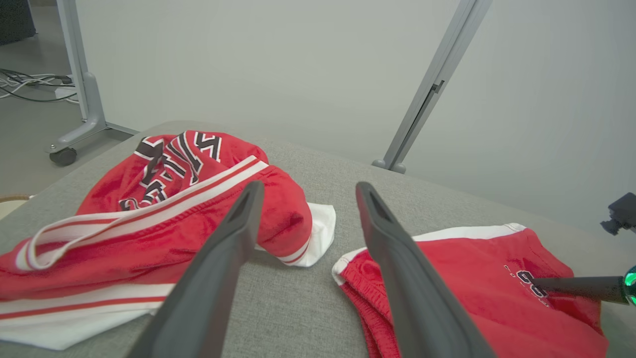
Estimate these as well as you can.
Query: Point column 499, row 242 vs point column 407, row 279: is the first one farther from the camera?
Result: yep
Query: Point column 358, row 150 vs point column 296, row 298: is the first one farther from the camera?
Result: yep
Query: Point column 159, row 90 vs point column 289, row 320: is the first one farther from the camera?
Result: yep
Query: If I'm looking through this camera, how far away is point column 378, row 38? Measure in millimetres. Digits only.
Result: 586
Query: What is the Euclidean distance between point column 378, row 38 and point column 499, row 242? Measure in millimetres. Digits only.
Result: 507
